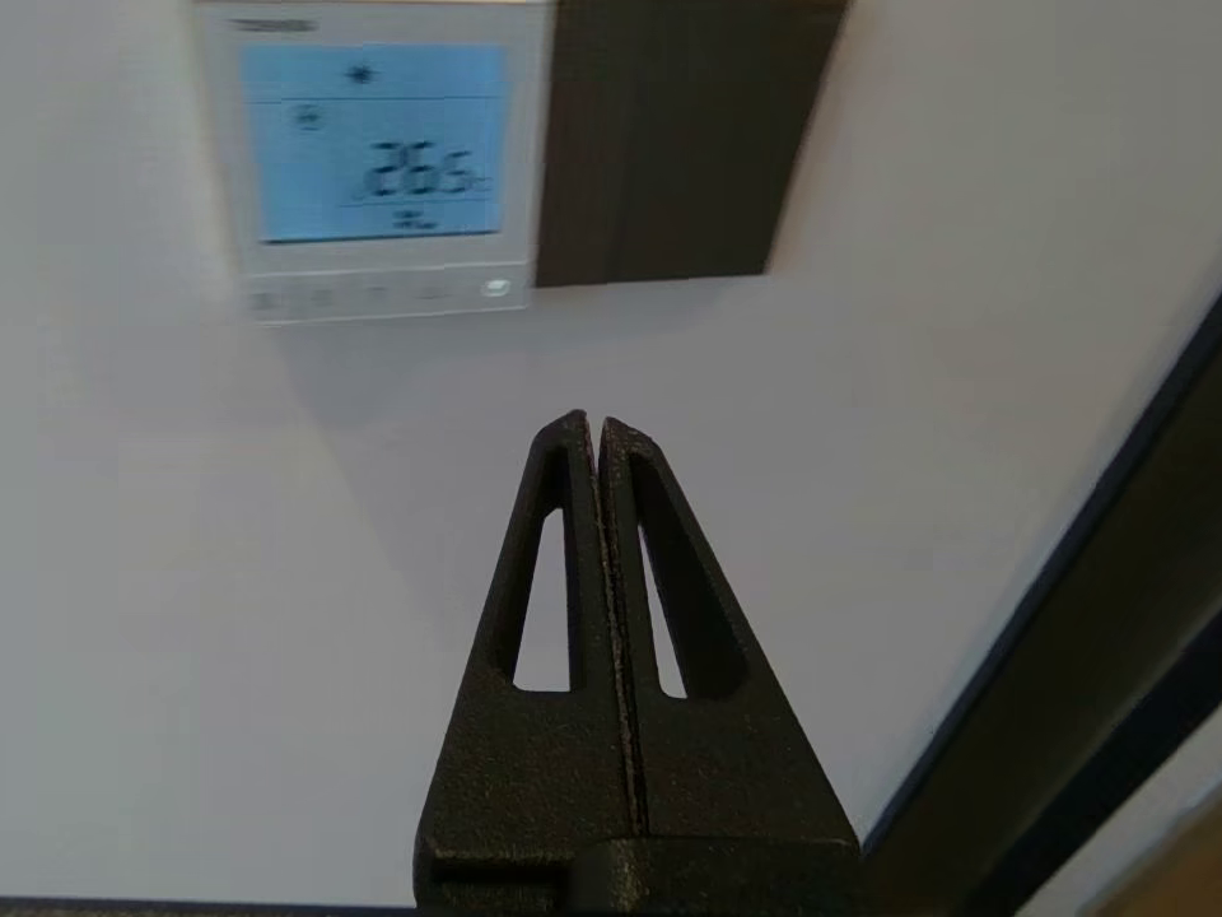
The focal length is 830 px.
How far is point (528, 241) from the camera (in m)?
0.237
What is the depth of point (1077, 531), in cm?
43.0
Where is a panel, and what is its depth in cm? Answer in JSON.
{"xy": [373, 158], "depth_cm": 21.4}
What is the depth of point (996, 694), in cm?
52.3
